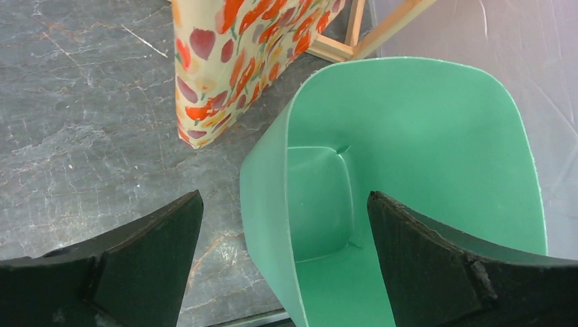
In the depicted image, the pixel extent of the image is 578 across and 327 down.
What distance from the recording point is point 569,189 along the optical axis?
0.306m

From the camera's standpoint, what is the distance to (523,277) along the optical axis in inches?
2.01

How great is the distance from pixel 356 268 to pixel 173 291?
1.089ft

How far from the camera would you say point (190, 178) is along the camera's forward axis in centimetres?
39.9

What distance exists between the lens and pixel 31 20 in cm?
36.1

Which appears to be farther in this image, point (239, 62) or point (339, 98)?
point (339, 98)

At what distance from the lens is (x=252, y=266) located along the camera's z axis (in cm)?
41.2

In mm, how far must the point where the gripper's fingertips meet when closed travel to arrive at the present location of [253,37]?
126

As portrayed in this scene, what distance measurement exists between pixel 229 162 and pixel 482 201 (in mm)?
304

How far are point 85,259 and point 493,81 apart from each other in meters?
0.281

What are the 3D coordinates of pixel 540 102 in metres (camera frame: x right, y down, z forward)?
(0.280, -0.069, 0.323)

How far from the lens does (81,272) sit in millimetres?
62

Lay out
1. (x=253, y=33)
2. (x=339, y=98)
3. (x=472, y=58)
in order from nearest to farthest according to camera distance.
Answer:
(x=253, y=33) < (x=339, y=98) < (x=472, y=58)

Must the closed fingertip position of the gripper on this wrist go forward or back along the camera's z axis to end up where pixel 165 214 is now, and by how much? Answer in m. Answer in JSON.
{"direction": "back", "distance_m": 0.042}

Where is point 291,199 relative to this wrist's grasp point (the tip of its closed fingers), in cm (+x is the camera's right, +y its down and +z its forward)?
(0.7, 3.5, 28.6)

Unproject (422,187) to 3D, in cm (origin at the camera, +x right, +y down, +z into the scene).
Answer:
(15.4, 2.6, 33.4)

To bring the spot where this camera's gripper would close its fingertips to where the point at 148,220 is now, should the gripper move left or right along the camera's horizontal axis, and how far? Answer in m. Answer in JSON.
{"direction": "left", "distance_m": 0.047}

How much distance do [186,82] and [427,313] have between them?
178 mm

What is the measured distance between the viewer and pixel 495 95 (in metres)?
0.239

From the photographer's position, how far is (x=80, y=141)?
0.363m

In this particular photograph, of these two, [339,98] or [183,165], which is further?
[183,165]

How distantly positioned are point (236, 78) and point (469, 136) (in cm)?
22.0

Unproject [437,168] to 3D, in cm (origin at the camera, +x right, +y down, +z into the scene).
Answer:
(16.1, 0.4, 31.4)

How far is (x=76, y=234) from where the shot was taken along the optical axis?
1.153ft

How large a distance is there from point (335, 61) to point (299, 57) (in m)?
0.061

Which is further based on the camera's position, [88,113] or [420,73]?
[88,113]

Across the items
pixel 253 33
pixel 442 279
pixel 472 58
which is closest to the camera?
pixel 442 279
